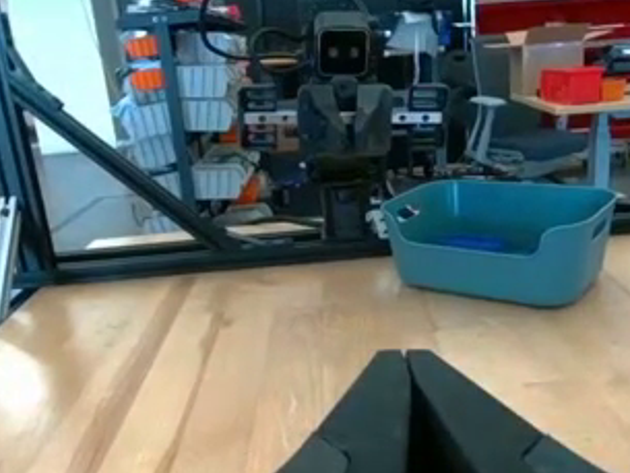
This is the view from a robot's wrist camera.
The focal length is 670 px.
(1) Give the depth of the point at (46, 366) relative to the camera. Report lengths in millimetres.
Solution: 560 mm
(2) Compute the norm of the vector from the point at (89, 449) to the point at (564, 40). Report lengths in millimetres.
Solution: 2834 mm
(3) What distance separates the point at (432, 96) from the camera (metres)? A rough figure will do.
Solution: 0.59 m
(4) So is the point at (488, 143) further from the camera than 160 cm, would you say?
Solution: Yes
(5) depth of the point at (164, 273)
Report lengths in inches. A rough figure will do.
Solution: 30 in
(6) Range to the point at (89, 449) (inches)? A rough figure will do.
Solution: 17 in
